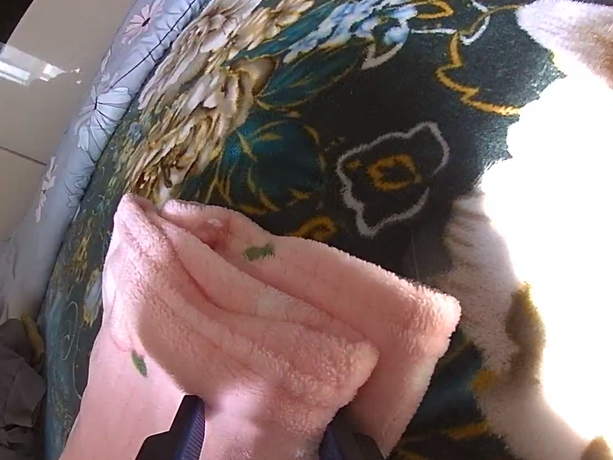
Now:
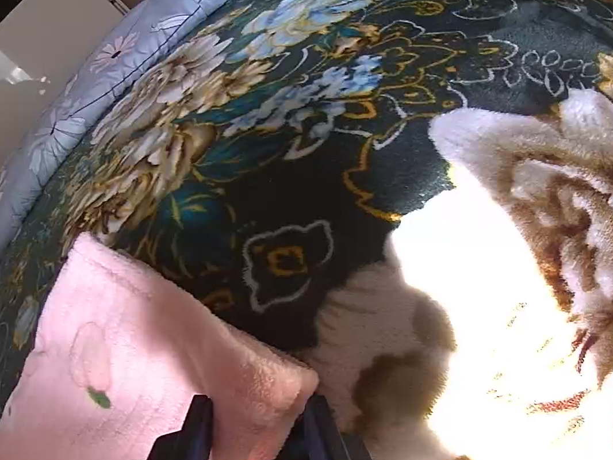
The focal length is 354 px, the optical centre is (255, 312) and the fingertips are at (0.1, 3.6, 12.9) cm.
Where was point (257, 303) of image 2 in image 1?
[366, 225]
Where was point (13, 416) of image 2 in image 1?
[85, 399]
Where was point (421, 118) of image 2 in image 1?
[504, 10]
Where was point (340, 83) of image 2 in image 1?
out of view
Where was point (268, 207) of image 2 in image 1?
[355, 121]
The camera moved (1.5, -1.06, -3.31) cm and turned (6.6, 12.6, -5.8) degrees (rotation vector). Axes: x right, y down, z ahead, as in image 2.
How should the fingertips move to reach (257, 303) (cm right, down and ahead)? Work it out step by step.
In image 1: (366, 225)
Lens distortion: too large to triangulate
Depth by eye ≈ 17.5 cm
Right of the camera = (x - centre x) · depth / focal length = (257 - 255) · 17.5 / 354 = 0.1 cm
Down from the camera = (y - centre y) · depth / focal length = (303 - 312) · 17.5 / 354 = -0.4 cm
Offset = (right, down, depth) - fingertips = (0.1, -0.4, 17.5) - (0.1, 3.6, 12.9) = (0.0, -4.0, 4.6) cm
Between the fingers? no
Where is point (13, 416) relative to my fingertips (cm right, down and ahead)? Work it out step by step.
In image 1: (85, 399)
Lens distortion: too large to triangulate
Depth by eye ≈ 21.7 cm
Right of the camera ≈ -18.6 cm
Down from the camera ≈ 7.9 cm
Offset = (right, down, depth) - fingertips = (-18.6, 7.9, 21.7) - (0.1, 3.6, 12.9) = (-18.7, 4.3, 8.8) cm
Between the fingers? no
